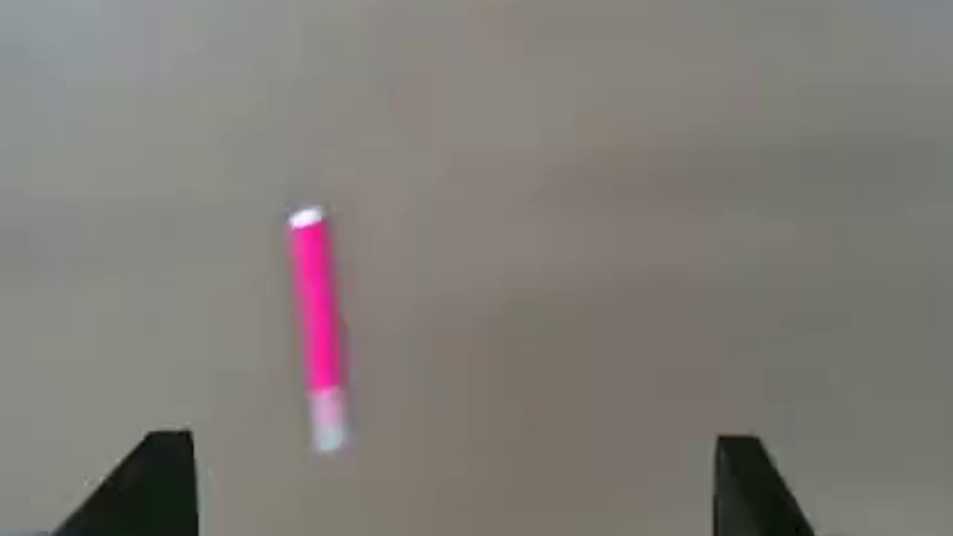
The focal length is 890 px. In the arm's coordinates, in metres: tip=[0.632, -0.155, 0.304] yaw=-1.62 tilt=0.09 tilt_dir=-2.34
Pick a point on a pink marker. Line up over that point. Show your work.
Pink marker: at (315, 327)
Spot straight below the gripper: (461, 151)
Error right in the image ~ -0.078 m
Error up in the image ~ -0.092 m
Image right, in the arm's axes = (cos(yaw), sin(yaw)) = (cos(-1.62), sin(-1.62)) = (-0.049, -0.999)
Image up, in the arm's axes = (-sin(yaw), cos(yaw)) = (0.999, -0.049)
Move = error right * image right + error up * image up = -0.078 * (-0.049, -0.999) + (-0.092) * (0.999, -0.049) = (-0.088, 0.082) m
Target = tip + move = (0.632, -0.155) + (-0.088, 0.082) = (0.544, -0.073) m
Distance to move = sqrt((-0.088)**2 + 0.082**2) = 0.120 m
Already lined up (within 0.02 m)? 0.120 >= 0.02, so no
